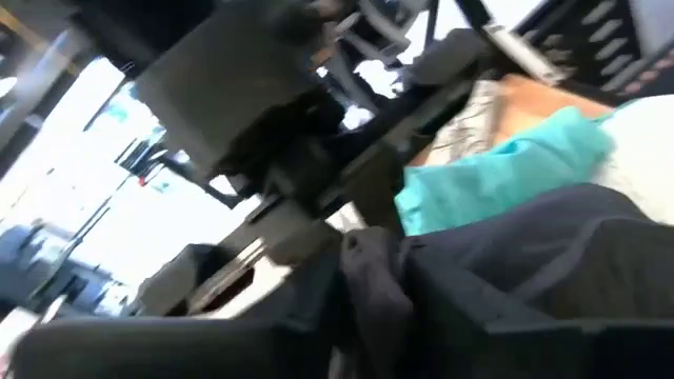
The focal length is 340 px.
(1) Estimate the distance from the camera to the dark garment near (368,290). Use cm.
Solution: I'd say 8.3 cm.
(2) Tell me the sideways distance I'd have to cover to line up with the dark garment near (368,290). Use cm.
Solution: Maybe 0.3 cm to the left.
